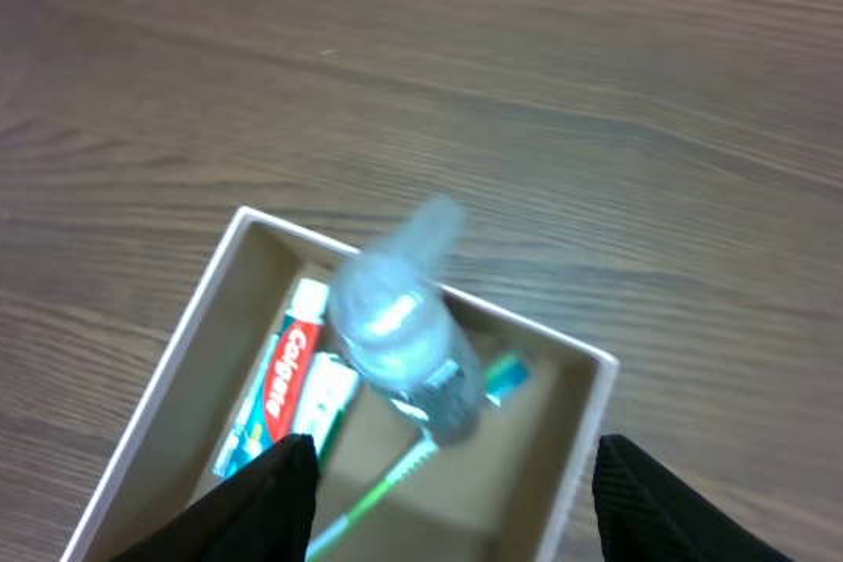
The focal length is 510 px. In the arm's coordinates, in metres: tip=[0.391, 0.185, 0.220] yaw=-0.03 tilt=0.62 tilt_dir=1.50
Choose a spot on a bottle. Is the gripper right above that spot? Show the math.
Bottle: at (411, 353)
Where the gripper would land: (440, 416)
Gap right in the image ~ -0.011 m
Gap up in the image ~ 0.025 m
Image right, in the arm's axes = (cos(yaw), sin(yaw)) = (cos(-0.03), sin(-0.03)) = (1.000, -0.030)
Image up, in the arm's axes = (-sin(yaw), cos(yaw)) = (0.030, 1.000)
Move = gap right * image right + gap up * image up = -0.011 * (1.000, -0.030) + 0.025 * (0.030, 1.000) = (-0.010, 0.025) m
Target = tip + move = (0.391, 0.185) + (-0.010, 0.025) = (0.381, 0.210) m
Length of the move = sqrt((-0.010)**2 + 0.025**2) = 0.027 m
Lined up (within 0.02 m)? 0.027 >= 0.02, so no
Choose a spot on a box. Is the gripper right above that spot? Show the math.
Box: at (480, 508)
Where the gripper would land: (440, 416)
Gap right in the image ~ 0.026 m
Gap up in the image ~ -0.062 m
Image right, in the arm's axes = (cos(yaw), sin(yaw)) = (cos(-0.03), sin(-0.03)) = (1.000, -0.030)
Image up, in the arm's axes = (-sin(yaw), cos(yaw)) = (0.030, 1.000)
Move = gap right * image right + gap up * image up = 0.026 * (1.000, -0.030) + (-0.062) * (0.030, 1.000) = (0.024, -0.063) m
Target = tip + move = (0.391, 0.185) + (0.024, -0.063) = (0.415, 0.122) m
Length of the move = sqrt(0.024**2 + (-0.063)**2) = 0.067 m
Lined up (within 0.02 m)? 0.067 >= 0.02, so no
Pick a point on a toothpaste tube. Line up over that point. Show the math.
Toothpaste tube: at (266, 416)
Where the gripper would land: (440, 416)
Gap right in the image ~ -0.093 m
Gap up in the image ~ -0.005 m
Image right, in the arm's axes = (cos(yaw), sin(yaw)) = (cos(-0.03), sin(-0.03)) = (1.000, -0.030)
Image up, in the arm's axes = (-sin(yaw), cos(yaw)) = (0.030, 1.000)
Move = gap right * image right + gap up * image up = -0.093 * (1.000, -0.030) + (-0.005) * (0.030, 1.000) = (-0.093, -0.002) m
Target = tip + move = (0.391, 0.185) + (-0.093, -0.002) = (0.298, 0.183) m
Length of the move = sqrt((-0.093)**2 + (-0.002)**2) = 0.093 m
Lined up already (within 0.02 m)? 0.093 >= 0.02, so no
